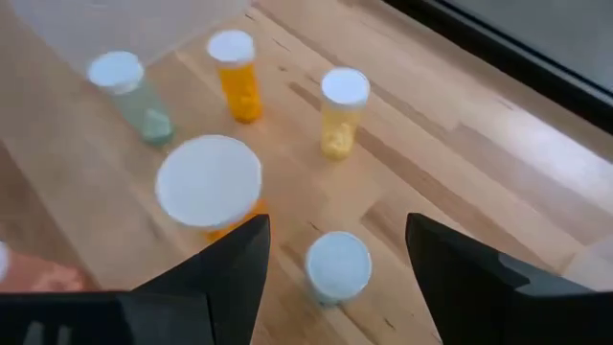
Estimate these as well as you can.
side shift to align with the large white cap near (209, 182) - left by 6 centimeters
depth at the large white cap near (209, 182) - 13 centimeters
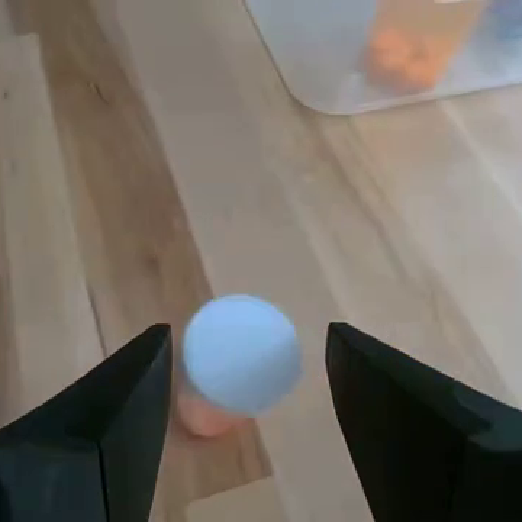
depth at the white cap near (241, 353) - 10 centimeters
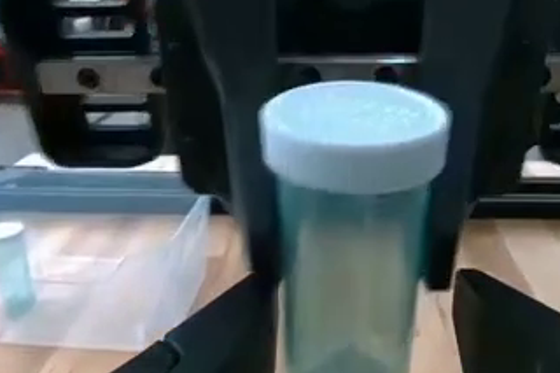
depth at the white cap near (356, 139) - 8 centimeters
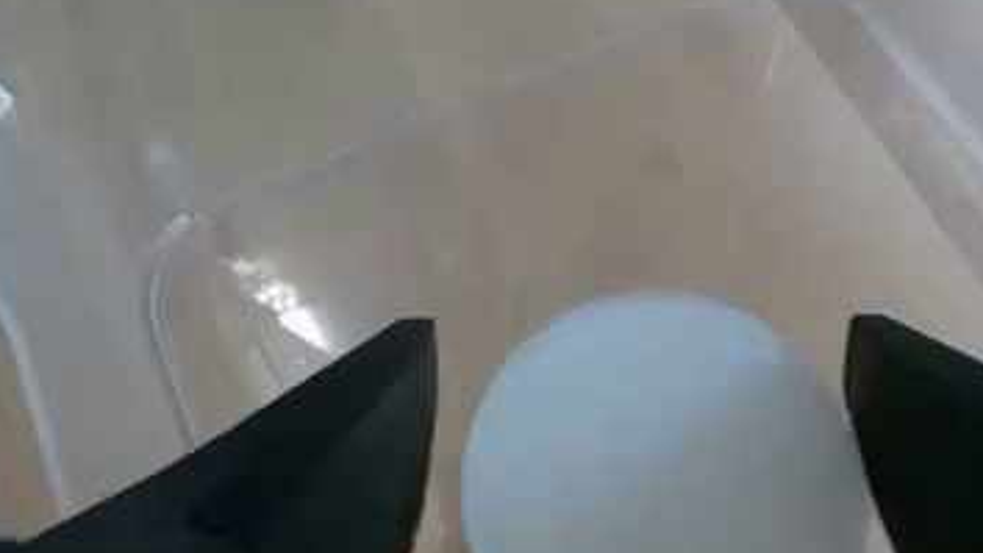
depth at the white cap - 9 centimeters
